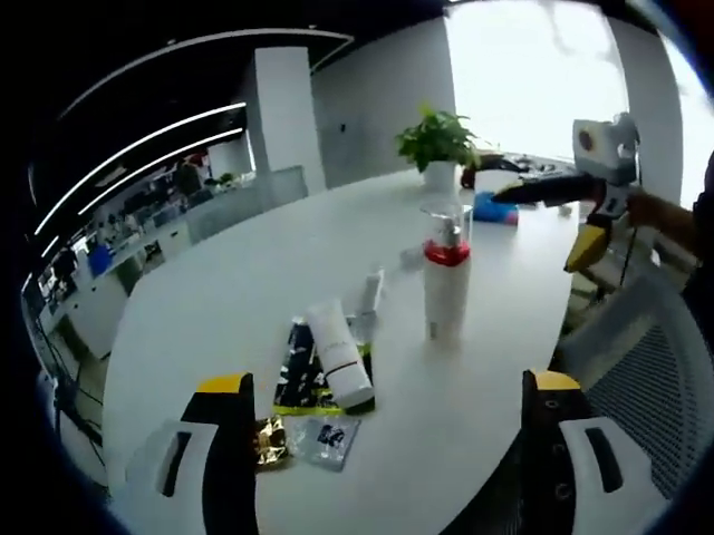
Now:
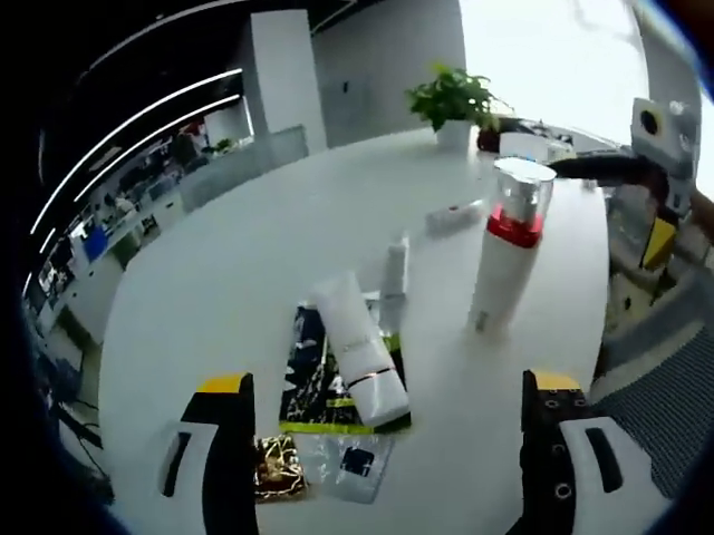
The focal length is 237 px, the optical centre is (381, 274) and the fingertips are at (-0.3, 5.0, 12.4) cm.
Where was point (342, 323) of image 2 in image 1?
[325, 332]
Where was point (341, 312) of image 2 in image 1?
[326, 325]
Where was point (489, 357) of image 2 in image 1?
[443, 357]
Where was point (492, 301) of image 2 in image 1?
[438, 313]
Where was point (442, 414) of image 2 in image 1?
[403, 400]
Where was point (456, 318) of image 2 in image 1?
[418, 329]
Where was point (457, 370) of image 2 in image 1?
[416, 367]
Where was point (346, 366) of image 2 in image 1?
[326, 361]
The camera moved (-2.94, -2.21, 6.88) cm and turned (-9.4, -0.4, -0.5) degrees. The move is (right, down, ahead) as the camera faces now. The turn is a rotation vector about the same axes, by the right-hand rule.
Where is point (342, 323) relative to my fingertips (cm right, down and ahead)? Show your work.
Same point in image 1: (325, 332)
Lens distortion: small
Corrected for the turn = (325, 332) rotated by (9.4, 0.4, 0.5) degrees = (328, 292)
Shift in y = 292 - 323 = -31 px
Pixels from centre = 292 - 274 = 18 px
Depth = (focal length * move down - pixels from centre * move ahead) / shift = (237 * (-2.21) - 18 * 6.88) / (-31) = (-523.77 - 123.84) / (-31) = -647.61 / (-31) = 20.9 cm
Right of the camera ≈ -3.5 cm
Down from the camera ≈ 4.5 cm
Offset = (right, down, depth) - fingertips = (-3.5, 4.5, 20.9) - (-0.3, 5.0, 12.4) = (-3.2, -0.5, 8.5) cm
Between the fingers? no
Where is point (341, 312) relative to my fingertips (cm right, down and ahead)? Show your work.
Same point in image 1: (326, 325)
Lens distortion: small
Corrected for the turn = (326, 325) rotated by (9.4, 0.4, 0.5) degrees = (329, 285)
Shift in y = 285 - 312 = -27 px
Pixels from centre = 285 - 274 = 11 px
Depth = (focal length * move down - pixels from centre * move ahead) / shift = (237 * (-2.21) - 11 * 6.88) / (-27) = (-523.77 - 75.68) / (-27) = -599.45 / (-27) = 22.2 cm
Right of the camera ≈ -3.8 cm
Down from the camera ≈ 3.7 cm
Offset = (right, down, depth) - fingertips = (-3.8, 3.7, 22.2) - (-0.3, 5.0, 12.4) = (-3.5, -1.3, 9.8) cm
Between the fingers? no
